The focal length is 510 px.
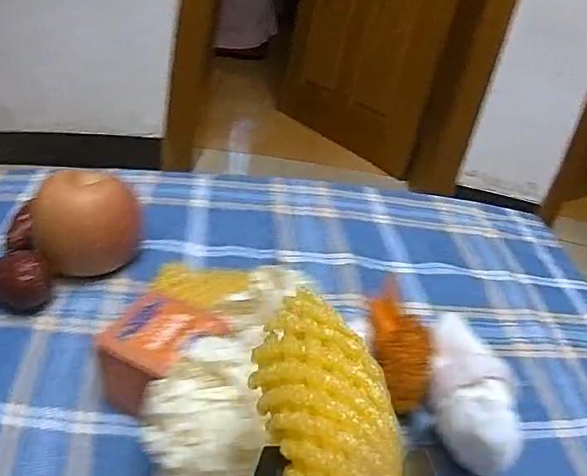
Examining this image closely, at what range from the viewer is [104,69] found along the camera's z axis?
1.48 m

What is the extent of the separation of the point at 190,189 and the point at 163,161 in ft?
4.26

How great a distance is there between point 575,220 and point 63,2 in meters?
2.15

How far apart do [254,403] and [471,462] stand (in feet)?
0.36

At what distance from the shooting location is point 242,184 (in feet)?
1.45

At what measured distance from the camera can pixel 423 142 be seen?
5.871 ft

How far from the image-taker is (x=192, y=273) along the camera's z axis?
30.6 centimetres

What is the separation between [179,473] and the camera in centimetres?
15.4

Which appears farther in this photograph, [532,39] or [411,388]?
[532,39]

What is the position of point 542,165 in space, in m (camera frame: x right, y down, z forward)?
(0.863, -0.288, 1.629)

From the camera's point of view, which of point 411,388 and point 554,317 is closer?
point 411,388

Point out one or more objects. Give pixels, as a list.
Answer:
- yellow foam fruit net (329, 446)

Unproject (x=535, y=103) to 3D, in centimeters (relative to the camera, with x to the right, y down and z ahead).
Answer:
(77.5, -47.7, 150.7)

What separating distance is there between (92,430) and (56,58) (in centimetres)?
155.3

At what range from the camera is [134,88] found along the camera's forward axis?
4.976ft

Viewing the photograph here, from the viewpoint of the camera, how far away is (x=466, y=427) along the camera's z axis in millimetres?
193

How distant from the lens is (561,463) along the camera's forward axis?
23.1 centimetres
